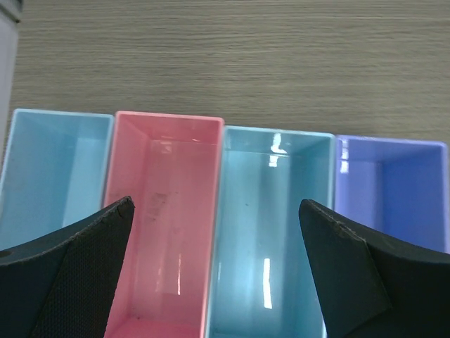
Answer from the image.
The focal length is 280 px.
Prompt: how far ahead of the gripper tips is the light blue bin at [53, 172] along its axis
Use a full sentence.
Response: The along-axis distance from the fingertips to the light blue bin at [53, 172] works out to 7.3 cm.

Prompt: What's the distance from the claw tips to the purple-blue bin at [391, 189]? Use a full sentence.
Response: The purple-blue bin at [391, 189] sits 16.2 cm from the gripper's fingertips.

Prompt: Tell me which way, left or right, the TCP should go for the light blue bin at [53, 172]. Use a full sentence.
Response: To grasp the light blue bin at [53, 172], the jaws have to slide left.

